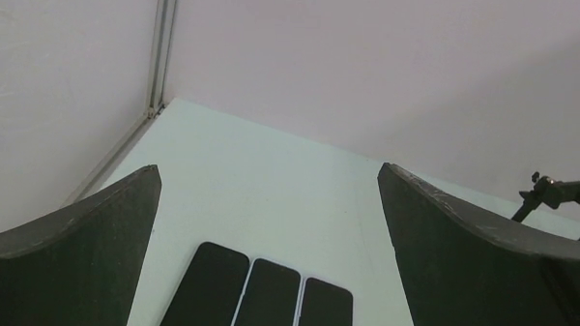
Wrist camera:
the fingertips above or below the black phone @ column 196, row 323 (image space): above
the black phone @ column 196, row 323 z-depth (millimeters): 434
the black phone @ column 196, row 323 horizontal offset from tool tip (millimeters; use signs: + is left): +87
